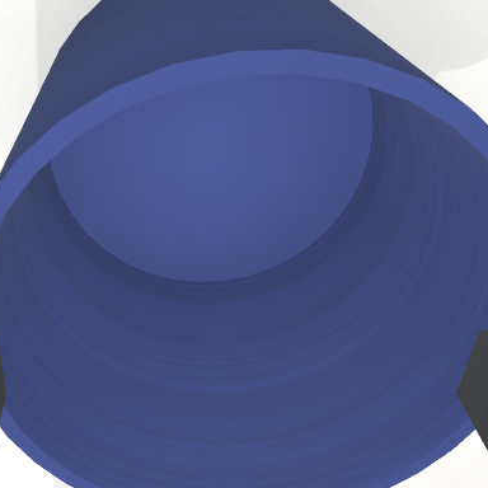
What's the approach-axis offset to the mug from the fingertips? A rough figure will do.
Roughly 8 cm ahead of the tips.
Tell the distance of the fingers tips to the spot at (215, 376). A rough figure will do.
roughly 6 cm
The gripper needs to line up with the spot at (370, 181); what side-to-side move does that take? A rough figure will do.
Roughly 5 cm to the right for the spot at (370, 181).
How much more forward travel do the fingers need to be level with the spot at (370, 181)? A rough figure will do.
8 cm in the pointing direction.
